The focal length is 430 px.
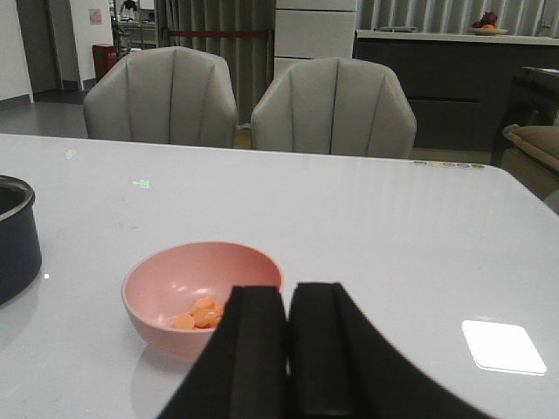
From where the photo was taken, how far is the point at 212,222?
609mm

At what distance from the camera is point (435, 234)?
0.600 meters

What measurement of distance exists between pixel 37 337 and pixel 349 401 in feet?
1.271

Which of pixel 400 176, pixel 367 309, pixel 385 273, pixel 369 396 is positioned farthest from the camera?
pixel 400 176

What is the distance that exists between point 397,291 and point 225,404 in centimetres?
42.7

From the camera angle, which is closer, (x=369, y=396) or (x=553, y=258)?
(x=369, y=396)

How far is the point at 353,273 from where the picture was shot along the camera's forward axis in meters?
0.497

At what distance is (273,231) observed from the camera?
0.587 meters

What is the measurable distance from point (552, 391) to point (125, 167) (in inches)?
28.23

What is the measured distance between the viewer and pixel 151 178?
76.0 centimetres

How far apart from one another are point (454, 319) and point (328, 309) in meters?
0.373

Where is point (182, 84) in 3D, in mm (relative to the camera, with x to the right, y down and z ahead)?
(-307, -376, 1407)

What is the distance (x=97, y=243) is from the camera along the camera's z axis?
0.540 metres

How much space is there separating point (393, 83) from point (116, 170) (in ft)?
2.803

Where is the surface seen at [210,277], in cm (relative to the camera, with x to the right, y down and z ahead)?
(-6.6, 7.8, 43.2)

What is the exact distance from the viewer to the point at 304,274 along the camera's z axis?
1.615ft

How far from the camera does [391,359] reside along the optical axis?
8.2 cm

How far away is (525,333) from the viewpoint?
1.358 feet

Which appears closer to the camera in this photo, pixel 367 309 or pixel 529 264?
pixel 367 309

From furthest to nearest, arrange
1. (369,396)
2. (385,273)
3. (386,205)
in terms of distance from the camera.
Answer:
(386,205) > (385,273) > (369,396)

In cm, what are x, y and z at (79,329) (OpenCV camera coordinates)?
(-17.9, 11.8, 39.4)

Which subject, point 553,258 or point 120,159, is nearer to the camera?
point 553,258

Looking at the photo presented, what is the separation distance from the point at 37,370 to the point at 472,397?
1.137ft
